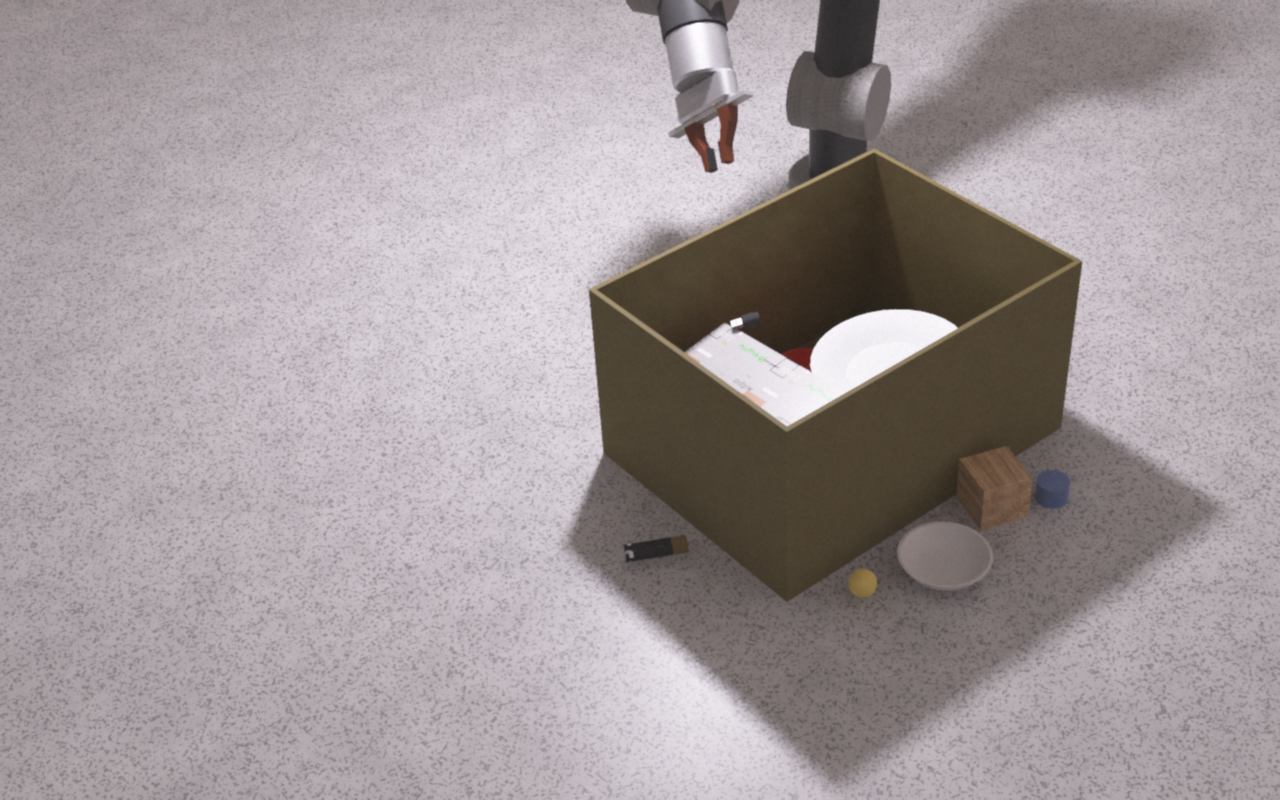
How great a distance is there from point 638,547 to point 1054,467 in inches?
17.96

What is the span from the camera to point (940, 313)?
1.963 metres

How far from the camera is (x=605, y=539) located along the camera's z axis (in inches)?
70.54

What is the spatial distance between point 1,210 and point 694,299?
3.484 feet

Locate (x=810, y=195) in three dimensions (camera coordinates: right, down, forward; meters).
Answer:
(0.187, -0.224, 1.900)

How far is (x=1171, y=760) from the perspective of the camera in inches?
60.36

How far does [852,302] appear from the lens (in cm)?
204.4

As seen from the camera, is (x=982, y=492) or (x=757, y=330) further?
(x=757, y=330)

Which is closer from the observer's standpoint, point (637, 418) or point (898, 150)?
point (637, 418)

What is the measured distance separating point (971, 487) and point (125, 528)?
0.890m

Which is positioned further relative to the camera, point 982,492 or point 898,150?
point 898,150

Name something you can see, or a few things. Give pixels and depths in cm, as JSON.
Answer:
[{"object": "plug", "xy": [746, 321], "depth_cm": 183.2}, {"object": "cube", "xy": [994, 488], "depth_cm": 174.0}]

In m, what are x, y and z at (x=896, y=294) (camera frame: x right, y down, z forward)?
(0.298, -0.123, 2.014)

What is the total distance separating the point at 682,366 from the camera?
5.486 feet

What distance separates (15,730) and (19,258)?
0.831 meters

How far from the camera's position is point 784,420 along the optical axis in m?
1.722

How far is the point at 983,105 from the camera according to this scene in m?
2.433

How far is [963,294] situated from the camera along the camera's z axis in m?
1.916
